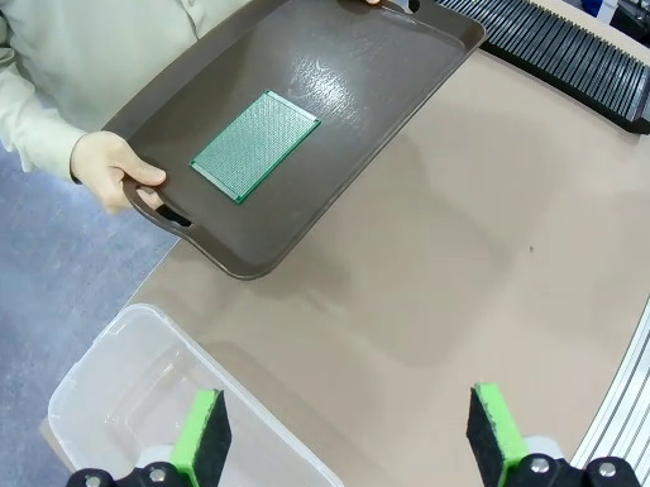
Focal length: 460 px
Find the distance between the spot at pixel (312,415) and the camera. Measure in millimetres. Reply in plain English.
The depth is 512 mm.
Which one is more distant from the lens: the spot at pixel (369,243) or the spot at pixel (258,477)? Reply in plain English.
It would be the spot at pixel (369,243).
How far back from the lens is the spot at pixel (627,450), in millimetres? Reply in plain English.
That's 561 mm.
